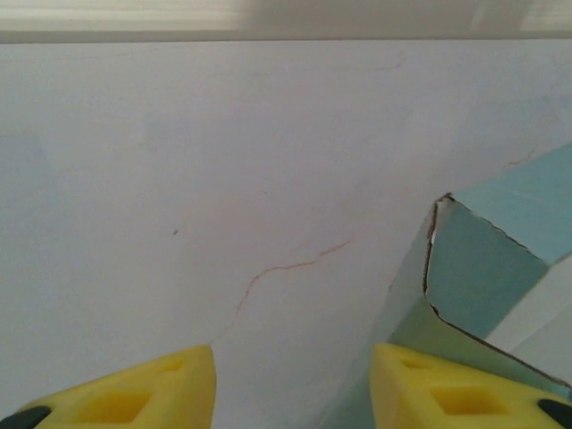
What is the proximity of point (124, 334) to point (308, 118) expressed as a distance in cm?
23.1

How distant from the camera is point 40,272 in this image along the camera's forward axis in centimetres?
21.1

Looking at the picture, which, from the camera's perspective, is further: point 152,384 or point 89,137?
point 89,137

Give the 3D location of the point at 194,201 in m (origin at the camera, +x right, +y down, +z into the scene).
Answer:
(-0.062, -0.009, 0.261)

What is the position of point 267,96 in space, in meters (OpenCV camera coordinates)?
(-0.017, -0.109, 0.356)

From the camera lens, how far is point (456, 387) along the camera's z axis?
0.229 feet

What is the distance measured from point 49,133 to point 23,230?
9.3cm

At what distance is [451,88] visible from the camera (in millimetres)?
415

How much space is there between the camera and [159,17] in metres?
0.410

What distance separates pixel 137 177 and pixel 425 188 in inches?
8.46

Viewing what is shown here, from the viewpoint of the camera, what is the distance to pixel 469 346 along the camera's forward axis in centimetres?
8.0

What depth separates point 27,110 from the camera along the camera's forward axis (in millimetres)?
300

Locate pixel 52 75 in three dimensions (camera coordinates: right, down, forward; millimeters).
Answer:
(-203, -121, 334)

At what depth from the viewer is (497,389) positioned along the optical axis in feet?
0.220

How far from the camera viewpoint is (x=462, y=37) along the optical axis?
54.5 centimetres

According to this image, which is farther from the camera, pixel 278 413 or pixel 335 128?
pixel 335 128

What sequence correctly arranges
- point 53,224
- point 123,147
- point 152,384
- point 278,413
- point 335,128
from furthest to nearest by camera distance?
point 335,128 → point 123,147 → point 53,224 → point 278,413 → point 152,384

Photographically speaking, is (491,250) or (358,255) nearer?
(491,250)

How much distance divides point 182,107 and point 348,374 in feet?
0.817

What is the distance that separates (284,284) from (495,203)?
151 mm

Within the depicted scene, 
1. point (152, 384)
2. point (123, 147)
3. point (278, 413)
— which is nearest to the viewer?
point (152, 384)

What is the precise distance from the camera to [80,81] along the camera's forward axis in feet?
1.094

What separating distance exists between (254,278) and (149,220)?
0.078 m
